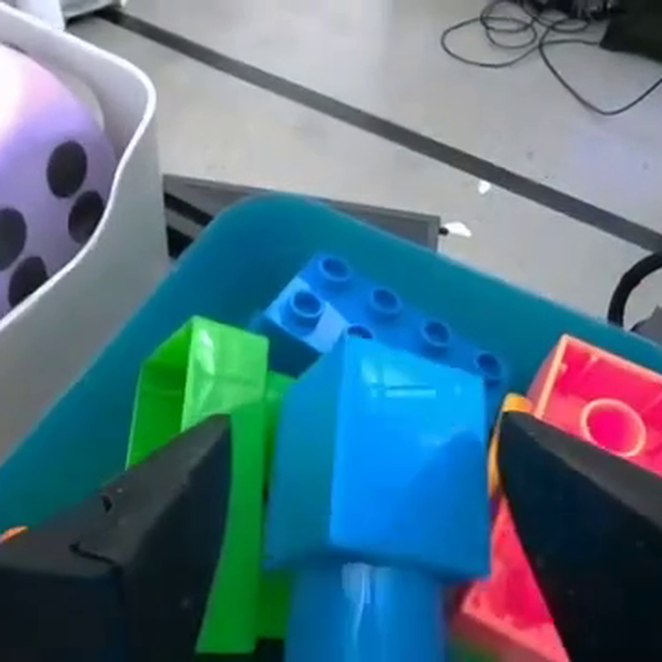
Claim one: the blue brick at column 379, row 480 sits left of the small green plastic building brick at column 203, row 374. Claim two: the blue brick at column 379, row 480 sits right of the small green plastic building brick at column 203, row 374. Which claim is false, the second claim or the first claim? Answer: The first claim.
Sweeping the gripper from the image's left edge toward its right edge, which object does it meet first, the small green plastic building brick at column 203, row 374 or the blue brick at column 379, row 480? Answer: The small green plastic building brick.
